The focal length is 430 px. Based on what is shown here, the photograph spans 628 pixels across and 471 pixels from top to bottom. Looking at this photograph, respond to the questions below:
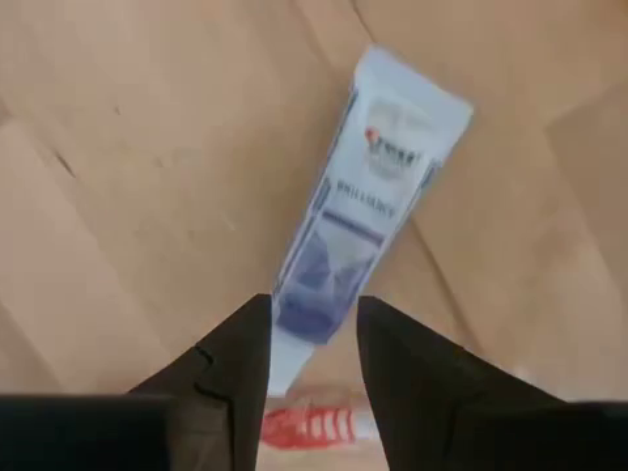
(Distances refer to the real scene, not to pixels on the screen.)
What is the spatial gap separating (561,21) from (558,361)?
0.104 meters

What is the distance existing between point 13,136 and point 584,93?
0.565ft

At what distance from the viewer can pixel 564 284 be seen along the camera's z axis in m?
0.139

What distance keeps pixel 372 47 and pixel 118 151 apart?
8.2cm

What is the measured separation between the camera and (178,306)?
13.6cm

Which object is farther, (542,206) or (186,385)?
(542,206)

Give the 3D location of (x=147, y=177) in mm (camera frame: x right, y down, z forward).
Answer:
(-52, -18, 128)

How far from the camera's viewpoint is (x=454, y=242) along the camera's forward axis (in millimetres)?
135

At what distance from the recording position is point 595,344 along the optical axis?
14.3 cm

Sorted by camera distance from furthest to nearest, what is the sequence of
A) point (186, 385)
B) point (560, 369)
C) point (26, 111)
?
point (560, 369) → point (26, 111) → point (186, 385)

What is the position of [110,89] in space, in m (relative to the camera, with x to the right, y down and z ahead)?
(-0.062, -0.044, 0.123)

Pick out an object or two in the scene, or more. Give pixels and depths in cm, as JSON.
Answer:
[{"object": "white-blue toothpaste tube", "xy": [364, 224], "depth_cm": 11.5}]

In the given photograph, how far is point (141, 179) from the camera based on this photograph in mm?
128

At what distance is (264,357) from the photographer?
8.8 cm

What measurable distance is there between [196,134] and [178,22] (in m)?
0.032

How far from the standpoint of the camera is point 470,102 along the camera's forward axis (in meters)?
0.128

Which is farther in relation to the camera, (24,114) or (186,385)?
(24,114)

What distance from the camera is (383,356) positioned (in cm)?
8.7
